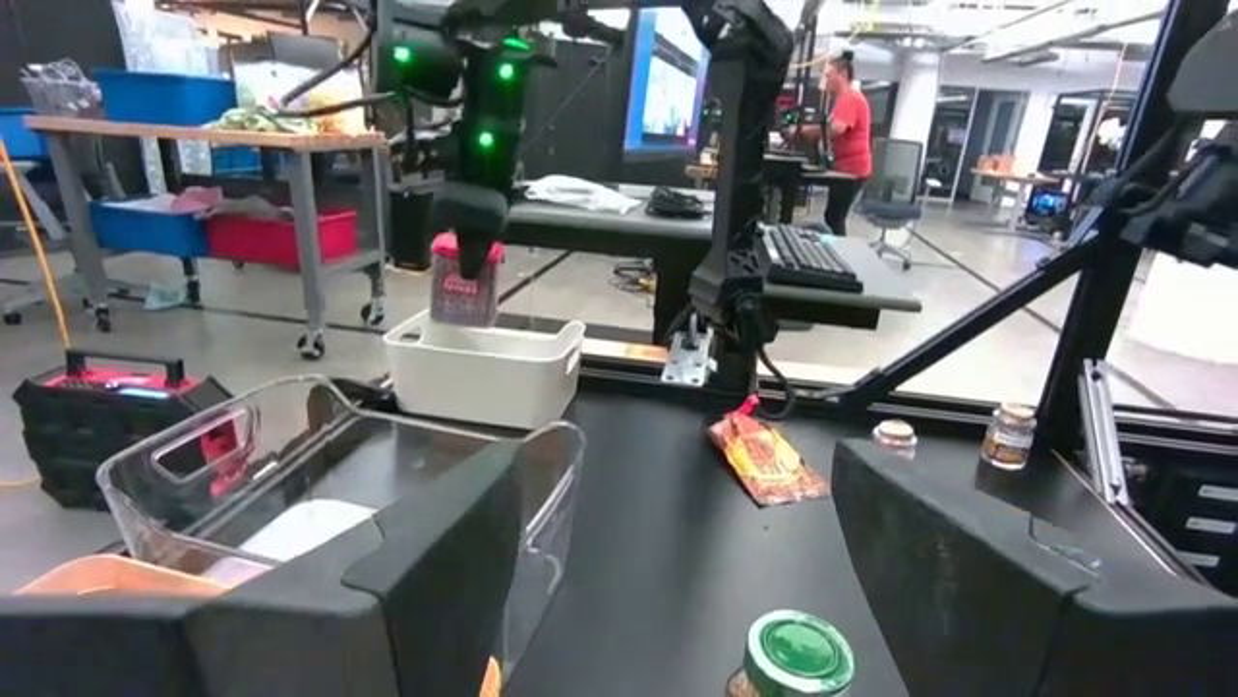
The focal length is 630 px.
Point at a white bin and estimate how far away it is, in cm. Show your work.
Pixel: (478, 376)
Edge pixels: (390, 365), (577, 377)
Apparent size = sqrt((577 - 390)**2 + (377 - 365)**2) = 187 px
Physical size ~ 19.5 cm
Distance from the camera = focal length * physical size / apparent size = 630 * 19.5 / 187 = 65.7 cm
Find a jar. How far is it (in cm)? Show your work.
Pixel: (797, 655)
Edge pixels: (745, 653), (852, 653)
Apparent size = 852 - 745 = 107 px
Physical size ~ 4.5 cm
Distance from the camera = focal length * physical size / apparent size = 630 * 4.5 / 107 = 26.5 cm
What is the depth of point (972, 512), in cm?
7.6
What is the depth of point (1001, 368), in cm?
311.2
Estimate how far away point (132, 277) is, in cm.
365.7
